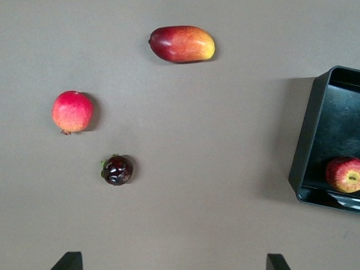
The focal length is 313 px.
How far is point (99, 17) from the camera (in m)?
0.610
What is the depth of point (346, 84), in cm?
61.3
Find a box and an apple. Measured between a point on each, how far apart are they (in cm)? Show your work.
Box: pixel (306, 148), depth ≈ 55.9 cm
Apple: pixel (347, 174), depth ≈ 57.7 cm
Offset in the image plane ≈ 9.6 cm
Depth offset = 57.7 - 55.9 = 1.8 cm
Distance = √(offset in the image plane² + depth offset²) = √(9.6² + 1.8²) = 9.8 cm
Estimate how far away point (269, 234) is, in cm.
67.2
